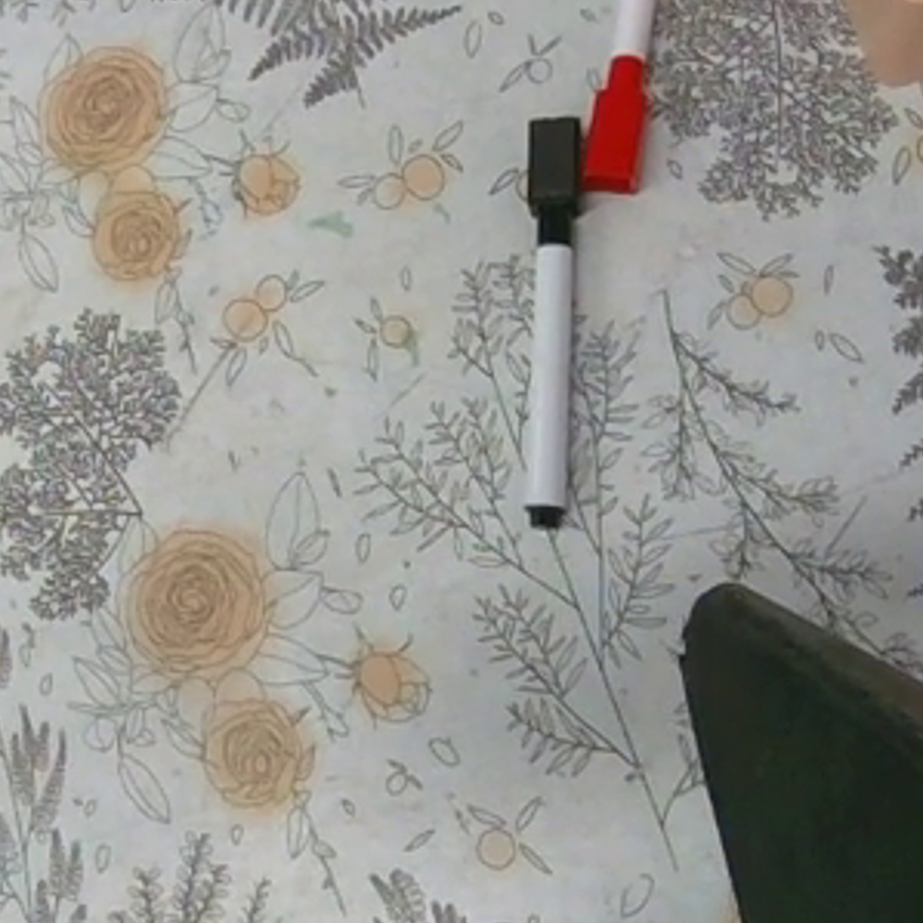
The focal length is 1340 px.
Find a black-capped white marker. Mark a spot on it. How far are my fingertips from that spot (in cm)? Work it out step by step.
Where the fingertips would meet: at (301, 618), depth ≈ 14.9 cm
Black-capped white marker: at (554, 131), depth ≈ 33.8 cm
Forward = object depth - fingertip depth = 33.8 - 14.9 = 18.9 cm
Right of the fingertips ≈ 6.3 cm
Down from the fingertips ≈ -10.0 cm
Total distance = √(forward² + right² + down²) = √(18.9² + 6.3² + (-10.0)²) = 22.3 cm
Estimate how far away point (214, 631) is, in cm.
34.8
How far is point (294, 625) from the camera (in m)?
0.34
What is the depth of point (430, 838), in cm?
32.3
